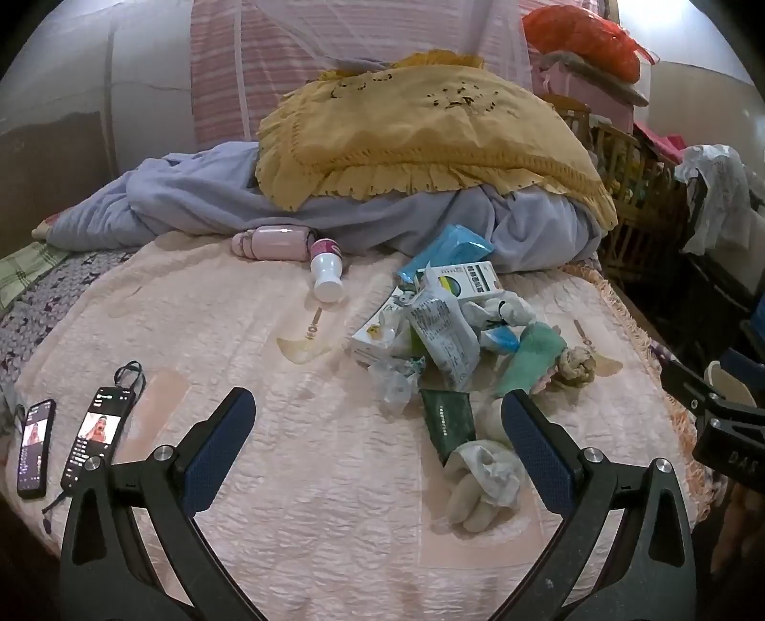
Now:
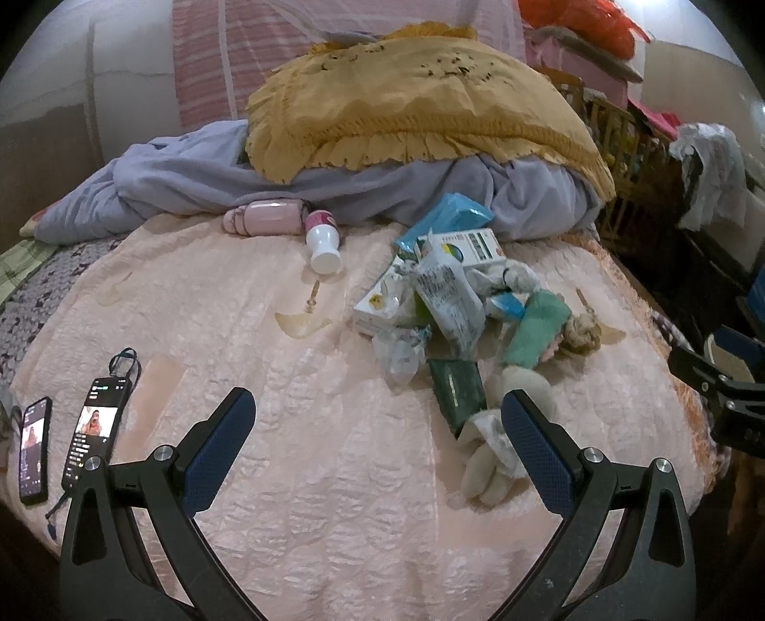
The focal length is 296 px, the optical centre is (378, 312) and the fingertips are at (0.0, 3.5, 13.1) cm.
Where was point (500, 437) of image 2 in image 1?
[485, 468]
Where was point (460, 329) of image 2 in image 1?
[454, 361]
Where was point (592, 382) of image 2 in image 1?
[585, 414]
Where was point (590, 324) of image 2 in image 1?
[584, 357]
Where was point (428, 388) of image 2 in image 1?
[420, 417]
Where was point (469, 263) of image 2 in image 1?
[466, 295]
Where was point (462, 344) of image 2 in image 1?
[455, 375]
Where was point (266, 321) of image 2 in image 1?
[268, 345]
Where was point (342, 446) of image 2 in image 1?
[335, 469]
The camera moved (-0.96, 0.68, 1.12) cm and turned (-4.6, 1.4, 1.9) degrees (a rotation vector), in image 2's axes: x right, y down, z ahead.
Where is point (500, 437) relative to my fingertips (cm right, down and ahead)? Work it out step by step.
Match in image 1: (485, 468)
Lens distortion: significant, but it mostly cancels in the depth
Corrected for the turn = (485, 468) rotated by (4.6, -1.4, -1.9) degrees = (478, 434)
Parallax in x = 478 − 500 = -22 px
Pixels from centre = 478 − 378 = 100 px
Depth = (focal length × move right − pixels from centre × move ahead) ÷ parallax = (296 × (-0.96) − 100 × 1.12) ÷ (-22) = (-284.16 − 112) ÷ (-22) = -396.16 ÷ (-22) = 18.0 cm
Right of the camera ≈ 8.5 cm
Down from the camera ≈ 8.8 cm
From the fingertips = (right, down, depth) − fingertips = (8.5, 8.8, 18.0) − (0.0, 3.5, 13.1) = (8.5, 5.3, 4.9) cm
Would closing now pinch that exact spot? no
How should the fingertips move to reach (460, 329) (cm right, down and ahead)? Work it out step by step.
Match in image 1: (454, 361)
Lens distortion: small
Corrected for the turn = (454, 361) rotated by (4.6, -1.4, -1.9) degrees = (447, 334)
Parallax in x = 447 − 460 = -13 px
Pixels from centre = 447 − 378 = 69 px
Depth = (focal length × move right − pixels from centre × move ahead) ÷ parallax = (296 × (-0.96) − 69 × 1.12) ÷ (-13) = (-284.16 − 77.28) ÷ (-13) = -361.44 ÷ (-13) = 27.8 cm
Right of the camera ≈ 8.0 cm
Down from the camera ≈ 1.7 cm
From the fingertips = (right, down, depth) − fingertips = (8.0, 1.7, 27.8) − (0.0, 3.5, 13.1) = (8.0, -1.8, 14.7) cm
Would closing now pinch that exact spot? no
